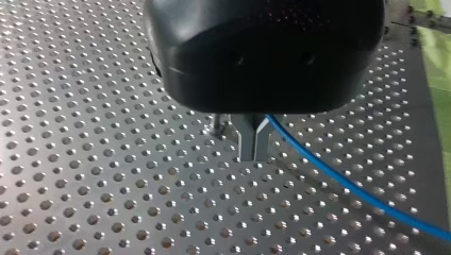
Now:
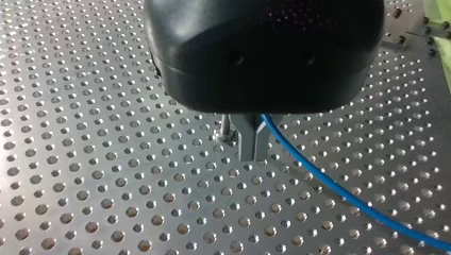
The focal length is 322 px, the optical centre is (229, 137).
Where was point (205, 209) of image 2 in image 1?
[198, 200]
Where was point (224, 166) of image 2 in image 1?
[215, 159]
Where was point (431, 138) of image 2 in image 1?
[410, 128]
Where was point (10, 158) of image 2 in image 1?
[13, 158]
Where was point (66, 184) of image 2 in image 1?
[67, 180]
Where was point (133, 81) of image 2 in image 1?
[127, 78]
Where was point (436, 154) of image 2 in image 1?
[414, 143]
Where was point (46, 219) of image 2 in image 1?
[50, 214]
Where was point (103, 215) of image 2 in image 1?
[103, 208]
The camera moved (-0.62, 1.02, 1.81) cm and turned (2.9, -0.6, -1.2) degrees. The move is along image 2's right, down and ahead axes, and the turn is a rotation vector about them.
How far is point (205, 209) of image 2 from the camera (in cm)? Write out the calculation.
Match in image 1: (198, 200)
Lens distortion: small
Corrected for the turn = (198, 200) rotated by (-2.9, 0.6, 1.2) degrees = (200, 216)
Shift in y = 216 - 209 = 7 px, too small to triangulate
Depth ≈ 24.6 cm
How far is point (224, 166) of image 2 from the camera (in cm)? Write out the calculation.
Match in image 1: (215, 159)
Lens distortion: small
Corrected for the turn = (215, 159) rotated by (-2.9, 0.6, 1.2) degrees = (218, 175)
Shift in y = 175 - 166 = 9 px, too small to triangulate
Depth ≈ 27.4 cm
